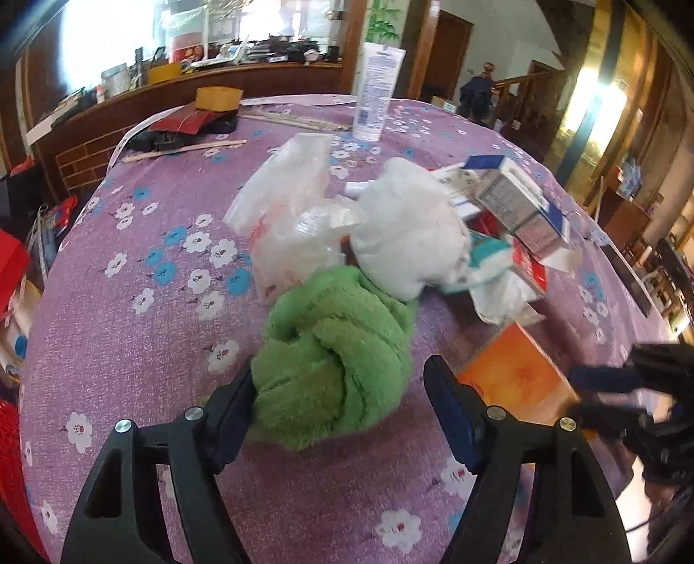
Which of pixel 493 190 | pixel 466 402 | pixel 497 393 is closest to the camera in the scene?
pixel 466 402

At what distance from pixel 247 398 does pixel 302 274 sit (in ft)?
0.181

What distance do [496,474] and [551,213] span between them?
0.603ft

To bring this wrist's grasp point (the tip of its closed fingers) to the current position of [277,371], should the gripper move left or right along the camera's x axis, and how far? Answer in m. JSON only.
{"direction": "left", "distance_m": 0.024}

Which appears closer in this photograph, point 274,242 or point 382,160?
point 274,242

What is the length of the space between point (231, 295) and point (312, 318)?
0.085 meters

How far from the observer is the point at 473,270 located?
0.140m

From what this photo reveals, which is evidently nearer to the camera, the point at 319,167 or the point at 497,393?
the point at 319,167

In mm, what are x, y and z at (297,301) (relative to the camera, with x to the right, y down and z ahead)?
(-20, 5, 108)

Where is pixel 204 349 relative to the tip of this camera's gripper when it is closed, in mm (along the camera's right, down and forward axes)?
(-82, 0, 6)

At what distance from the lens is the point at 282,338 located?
104 mm

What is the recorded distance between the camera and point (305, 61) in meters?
0.548

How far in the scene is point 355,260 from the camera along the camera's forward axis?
0.125 m

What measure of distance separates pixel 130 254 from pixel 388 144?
0.370 meters

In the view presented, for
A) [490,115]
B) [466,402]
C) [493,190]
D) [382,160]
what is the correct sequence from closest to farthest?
[466,402] < [493,190] < [382,160] < [490,115]

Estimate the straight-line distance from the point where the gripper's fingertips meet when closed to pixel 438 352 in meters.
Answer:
0.065

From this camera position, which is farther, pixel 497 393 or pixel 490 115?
pixel 490 115

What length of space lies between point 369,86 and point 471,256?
0.315 meters

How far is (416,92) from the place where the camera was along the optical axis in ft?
2.442

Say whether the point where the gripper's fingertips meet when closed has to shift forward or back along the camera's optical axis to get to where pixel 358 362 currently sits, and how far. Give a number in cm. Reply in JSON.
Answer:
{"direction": "back", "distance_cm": 3.8}

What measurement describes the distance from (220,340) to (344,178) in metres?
0.213

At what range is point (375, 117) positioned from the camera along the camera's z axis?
335 mm

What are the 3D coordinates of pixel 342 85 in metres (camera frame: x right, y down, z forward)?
(-0.010, -0.649, 0.671)

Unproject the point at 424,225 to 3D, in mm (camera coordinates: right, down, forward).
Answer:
(35, -28, 111)

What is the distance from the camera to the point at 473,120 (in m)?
2.289

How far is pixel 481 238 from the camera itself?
155 mm

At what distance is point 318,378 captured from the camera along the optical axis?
0.089 m
